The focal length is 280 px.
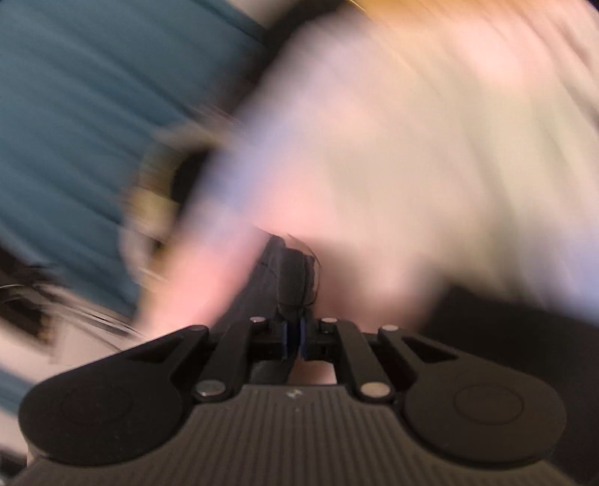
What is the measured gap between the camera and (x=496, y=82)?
0.553ft

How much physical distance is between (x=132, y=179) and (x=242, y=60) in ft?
2.82

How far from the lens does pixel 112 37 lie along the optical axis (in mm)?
886

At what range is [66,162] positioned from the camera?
3.221 ft

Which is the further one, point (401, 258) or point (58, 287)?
point (58, 287)

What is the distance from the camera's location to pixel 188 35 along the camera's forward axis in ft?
3.65

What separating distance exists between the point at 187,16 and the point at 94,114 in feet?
2.39

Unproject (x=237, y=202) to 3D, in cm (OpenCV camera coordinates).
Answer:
(-8.2, -5.8, 39.4)

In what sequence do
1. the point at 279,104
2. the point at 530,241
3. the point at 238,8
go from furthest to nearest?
the point at 238,8
the point at 279,104
the point at 530,241

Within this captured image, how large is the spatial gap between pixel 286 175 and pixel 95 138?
4.176 ft

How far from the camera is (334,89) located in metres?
0.34

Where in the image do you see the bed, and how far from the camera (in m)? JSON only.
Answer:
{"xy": [412, 150], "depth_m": 0.217}

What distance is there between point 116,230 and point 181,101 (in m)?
0.74

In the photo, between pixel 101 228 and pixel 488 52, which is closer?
pixel 488 52

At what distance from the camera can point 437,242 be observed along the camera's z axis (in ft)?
0.57

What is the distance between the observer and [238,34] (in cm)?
126.1

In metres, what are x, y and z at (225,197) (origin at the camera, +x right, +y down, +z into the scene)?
(-0.110, -0.070, 0.427)

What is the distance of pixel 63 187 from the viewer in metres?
1.00
